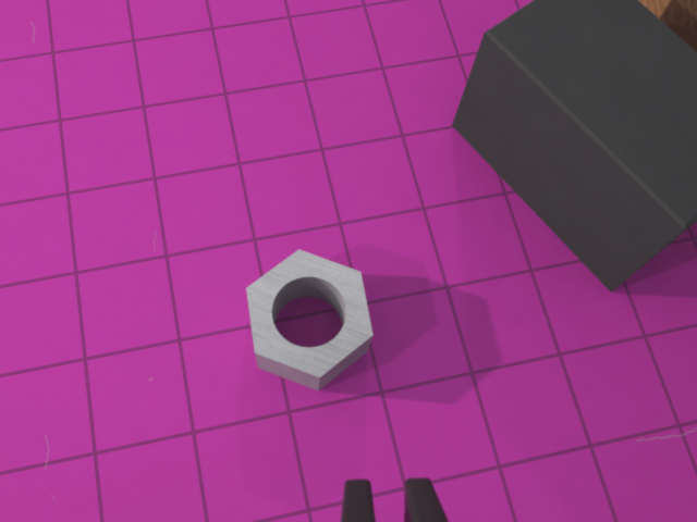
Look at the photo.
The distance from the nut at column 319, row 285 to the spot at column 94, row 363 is 8cm.
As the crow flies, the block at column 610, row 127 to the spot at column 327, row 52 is 12cm.
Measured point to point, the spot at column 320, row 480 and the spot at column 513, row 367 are 8cm apart.
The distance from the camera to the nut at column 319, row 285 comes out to 26cm.
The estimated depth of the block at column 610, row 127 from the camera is 23cm.
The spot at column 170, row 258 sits 27cm from the camera.
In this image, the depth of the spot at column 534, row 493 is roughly 25cm.
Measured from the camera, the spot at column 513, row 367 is 26cm away.
